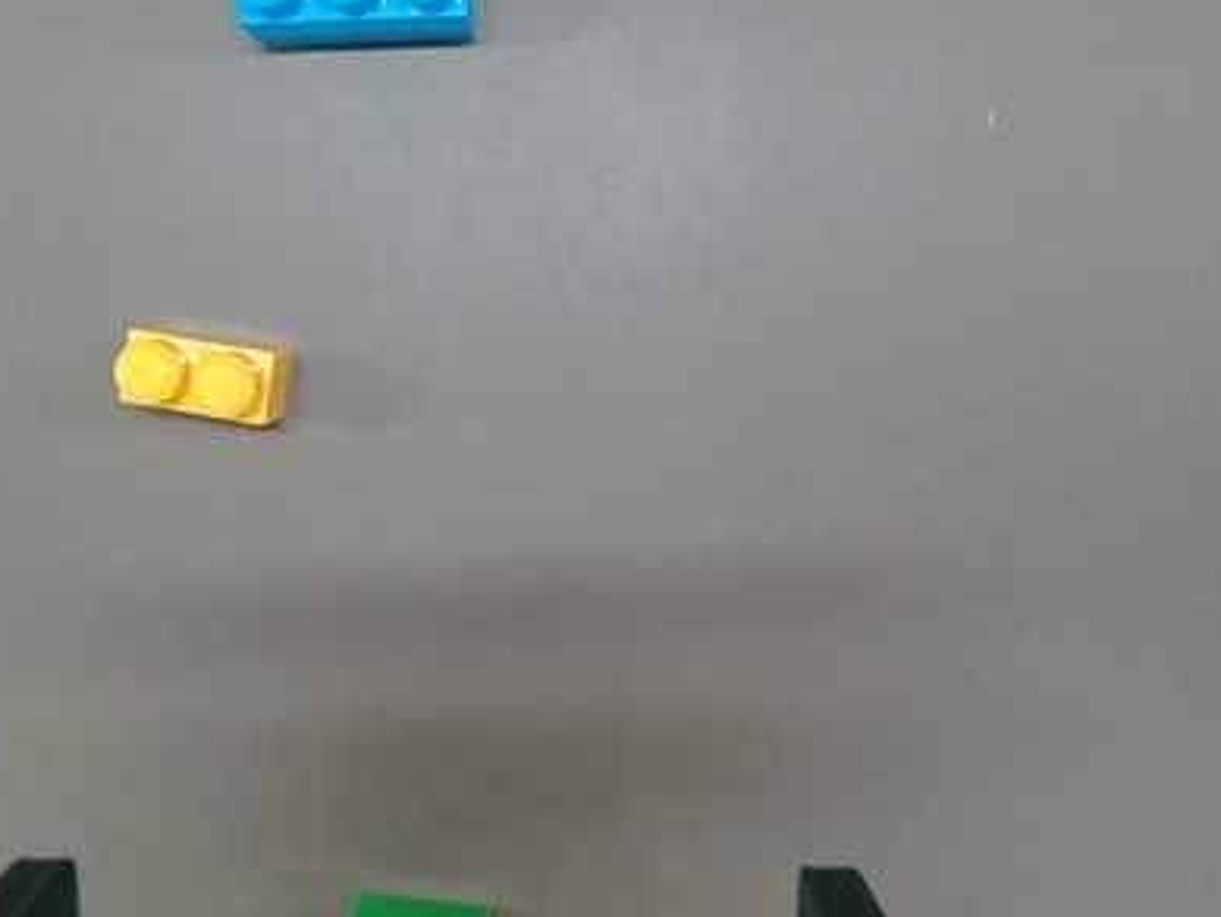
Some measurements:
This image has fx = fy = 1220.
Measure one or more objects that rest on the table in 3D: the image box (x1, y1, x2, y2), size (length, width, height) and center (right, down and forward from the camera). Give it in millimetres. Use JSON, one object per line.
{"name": "yellow toy brick", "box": [113, 330, 292, 427], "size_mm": [66, 31, 50], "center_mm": [-170, -35, 507]}

